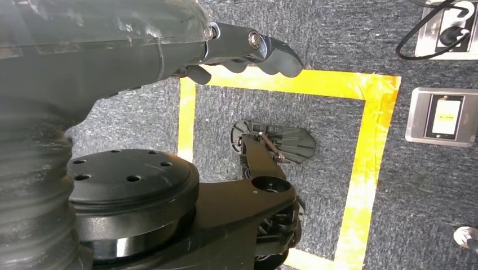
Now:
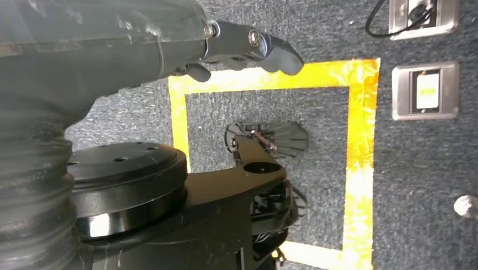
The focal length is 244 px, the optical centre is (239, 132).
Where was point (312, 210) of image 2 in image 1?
[309, 217]
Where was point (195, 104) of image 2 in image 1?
[205, 96]
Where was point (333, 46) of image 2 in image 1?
[355, 57]
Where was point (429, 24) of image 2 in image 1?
[460, 47]
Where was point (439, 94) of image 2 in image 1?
[457, 122]
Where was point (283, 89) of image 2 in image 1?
[296, 94]
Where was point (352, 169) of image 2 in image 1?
[355, 183]
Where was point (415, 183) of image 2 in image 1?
[418, 206]
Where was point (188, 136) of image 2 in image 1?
[194, 127]
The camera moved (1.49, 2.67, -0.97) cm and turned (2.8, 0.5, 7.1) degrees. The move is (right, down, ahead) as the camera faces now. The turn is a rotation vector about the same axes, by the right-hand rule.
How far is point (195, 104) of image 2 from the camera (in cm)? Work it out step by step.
Match in image 1: (205, 96)
Lens distortion: small
Corrected for the turn = (205, 96) rotated by (-2.8, -0.5, -7.1) degrees = (200, 113)
Shift in y = 113 - 104 = 9 px, too small to triangulate
Depth by eye ≈ 75.5 cm
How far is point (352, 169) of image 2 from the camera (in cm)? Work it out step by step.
Match in image 1: (355, 183)
Lens distortion: small
Corrected for the turn = (355, 183) rotated by (-2.8, -0.5, -7.1) degrees = (360, 181)
Shift in y = 181 - 169 = 12 px
Pixels from centre = 181 - 132 = 49 px
Depth = (focal length × move down - pixels from centre × move ahead) / shift = (244 × 2.67 - 49 × (-0.97)) / 12 = (651.48 - (-47.53)) / 12 = 699.01 / 12 = 58.3 cm
